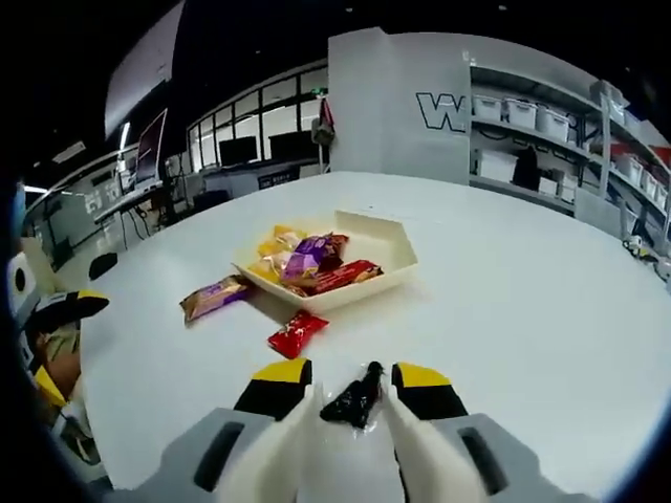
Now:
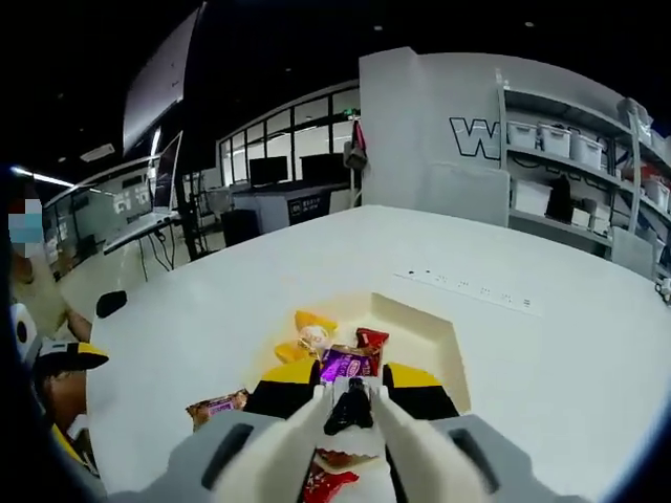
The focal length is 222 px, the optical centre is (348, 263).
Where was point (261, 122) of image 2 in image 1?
[229, 105]
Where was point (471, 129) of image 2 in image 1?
[437, 103]
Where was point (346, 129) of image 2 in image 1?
[313, 109]
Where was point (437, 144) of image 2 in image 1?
[404, 118]
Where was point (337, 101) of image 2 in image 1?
[304, 81]
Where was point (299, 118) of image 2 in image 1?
[267, 100]
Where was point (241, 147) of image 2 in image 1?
[209, 131]
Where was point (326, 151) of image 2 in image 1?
[294, 130]
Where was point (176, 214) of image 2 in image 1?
[161, 183]
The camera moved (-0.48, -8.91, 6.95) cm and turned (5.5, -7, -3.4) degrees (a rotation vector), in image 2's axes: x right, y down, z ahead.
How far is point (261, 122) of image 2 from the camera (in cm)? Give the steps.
In image 1: (229, 105)
Lens distortion: too large to triangulate
Depth by eye ≈ 398.6 cm
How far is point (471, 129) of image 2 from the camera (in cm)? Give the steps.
In image 1: (437, 103)
Lens distortion: too large to triangulate
Depth by eye ≈ 182.8 cm
